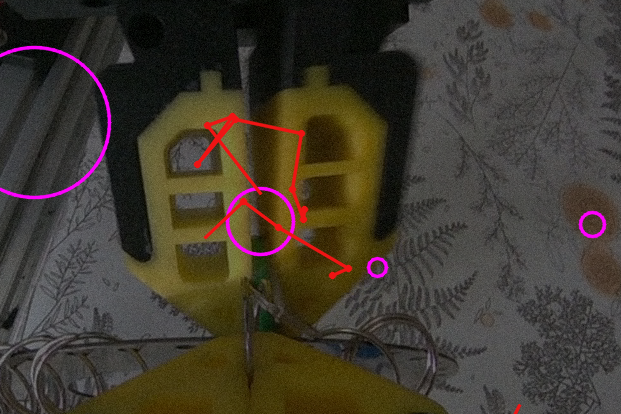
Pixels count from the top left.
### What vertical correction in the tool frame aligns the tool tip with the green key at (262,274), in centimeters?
Up: 0.4 cm

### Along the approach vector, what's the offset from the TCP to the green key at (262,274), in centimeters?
2.1 cm

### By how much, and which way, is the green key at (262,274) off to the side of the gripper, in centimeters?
Right: 0.3 cm

